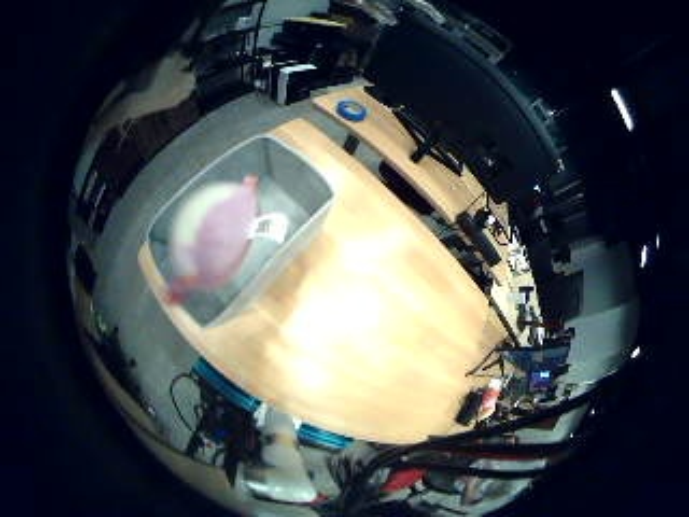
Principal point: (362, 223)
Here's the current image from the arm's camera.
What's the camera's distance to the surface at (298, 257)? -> ~0.403 m
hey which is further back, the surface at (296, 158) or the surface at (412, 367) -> the surface at (412, 367)
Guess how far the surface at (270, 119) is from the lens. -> ~1.360 m
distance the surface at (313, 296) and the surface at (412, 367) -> ~0.396 m
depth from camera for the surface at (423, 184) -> ~0.574 m
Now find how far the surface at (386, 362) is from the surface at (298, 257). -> ~0.395 m
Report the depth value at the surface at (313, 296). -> ~0.390 m
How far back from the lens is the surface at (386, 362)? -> ~0.403 m
